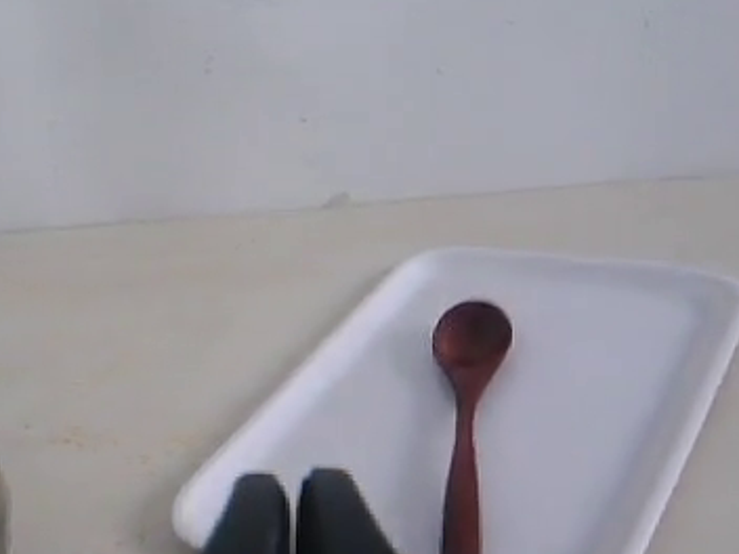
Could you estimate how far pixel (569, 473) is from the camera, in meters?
0.45 meters
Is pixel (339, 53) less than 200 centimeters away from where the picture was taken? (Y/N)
Y
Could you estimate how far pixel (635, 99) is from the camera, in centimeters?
64 centimeters
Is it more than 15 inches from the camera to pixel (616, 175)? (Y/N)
Y
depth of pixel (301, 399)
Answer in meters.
0.52 meters
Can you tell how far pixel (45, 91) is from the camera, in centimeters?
72 centimeters
